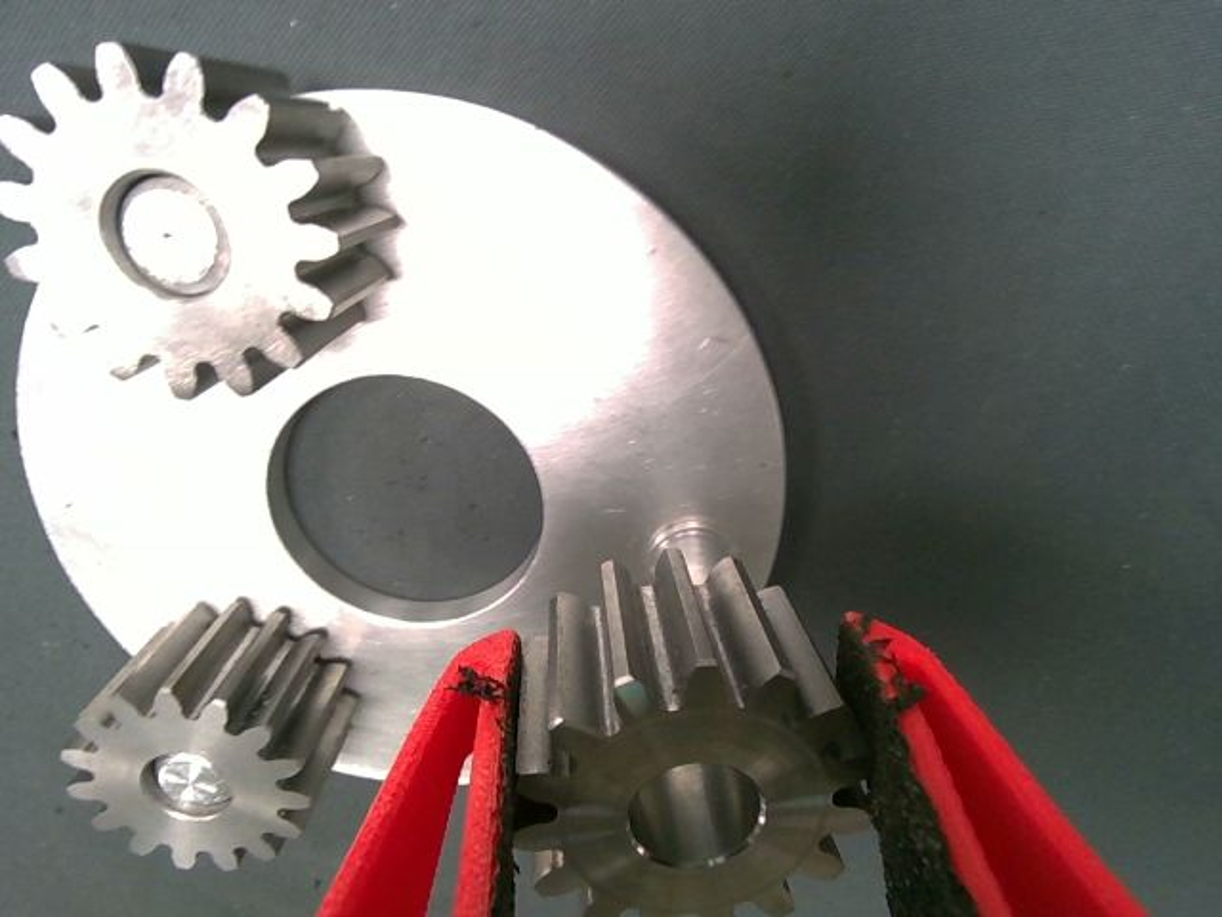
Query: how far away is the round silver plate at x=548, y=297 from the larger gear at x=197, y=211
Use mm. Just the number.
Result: 50
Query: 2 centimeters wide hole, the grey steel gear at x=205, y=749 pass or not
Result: No
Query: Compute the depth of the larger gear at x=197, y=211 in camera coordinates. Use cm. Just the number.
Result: 8.9
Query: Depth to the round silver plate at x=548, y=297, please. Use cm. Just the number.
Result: 11.9
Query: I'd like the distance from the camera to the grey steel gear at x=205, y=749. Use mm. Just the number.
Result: 120
